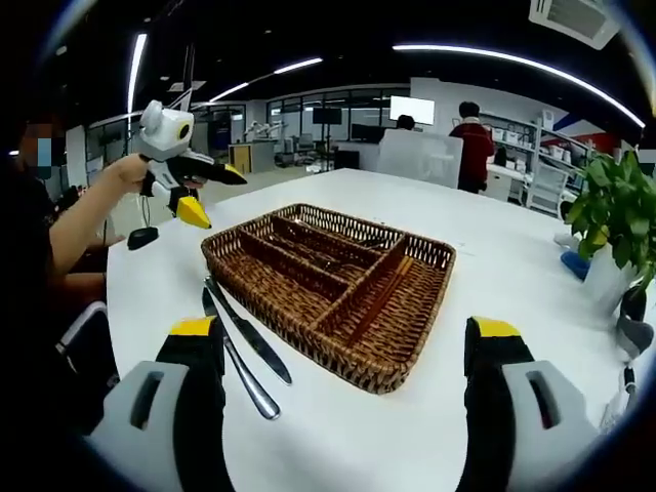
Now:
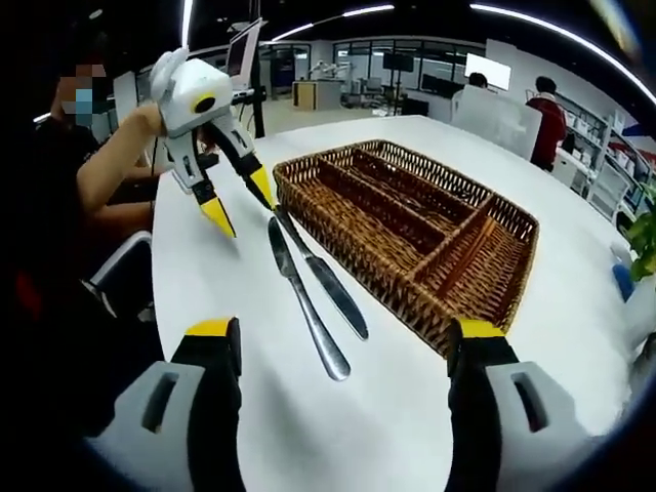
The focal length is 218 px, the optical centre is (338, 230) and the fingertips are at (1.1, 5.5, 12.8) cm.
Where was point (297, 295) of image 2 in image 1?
[228, 352]
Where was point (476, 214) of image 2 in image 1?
[383, 259]
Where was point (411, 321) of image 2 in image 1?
[327, 363]
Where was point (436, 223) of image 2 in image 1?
[346, 275]
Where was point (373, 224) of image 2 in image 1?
[290, 285]
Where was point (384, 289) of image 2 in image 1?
[298, 340]
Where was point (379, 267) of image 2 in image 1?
[287, 322]
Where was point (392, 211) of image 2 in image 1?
[303, 271]
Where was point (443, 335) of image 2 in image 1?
[356, 371]
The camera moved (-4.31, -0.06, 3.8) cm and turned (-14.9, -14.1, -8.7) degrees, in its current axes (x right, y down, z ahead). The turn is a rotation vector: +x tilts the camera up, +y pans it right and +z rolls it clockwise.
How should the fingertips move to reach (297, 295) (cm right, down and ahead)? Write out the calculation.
Same point in image 1: (228, 352)
Lens distortion: too large to triangulate
Depth: about 20.6 cm
Right of the camera: about -4.1 cm
Down from the camera: about 6.5 cm
Offset = (right, down, depth) - fingertips = (-4.1, 6.5, 20.6) - (1.1, 5.5, 12.8) = (-5.2, 1.0, 7.8) cm
Would closing now pinch that exact spot? no
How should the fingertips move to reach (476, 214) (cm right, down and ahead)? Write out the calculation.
Same point in image 1: (383, 259)
Lens distortion: too large to triangulate
Depth: about 23.5 cm
Right of the camera: about 17.3 cm
Down from the camera: about -1.9 cm
Offset = (right, down, depth) - fingertips = (17.3, -1.9, 23.5) - (1.1, 5.5, 12.8) = (16.2, -7.4, 10.7) cm
Would closing now pinch that exact spot? no
